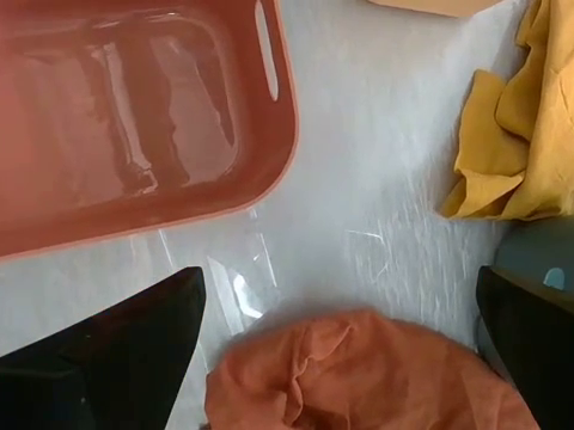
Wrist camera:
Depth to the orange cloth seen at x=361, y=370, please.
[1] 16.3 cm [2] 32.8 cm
2
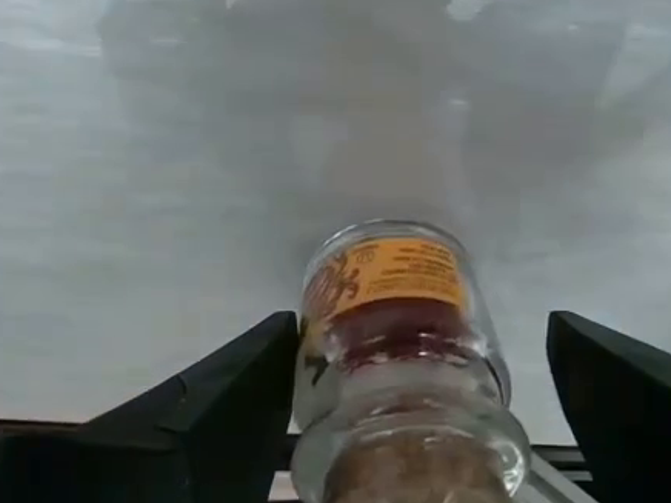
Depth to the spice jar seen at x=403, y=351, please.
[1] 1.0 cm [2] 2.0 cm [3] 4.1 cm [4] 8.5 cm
4
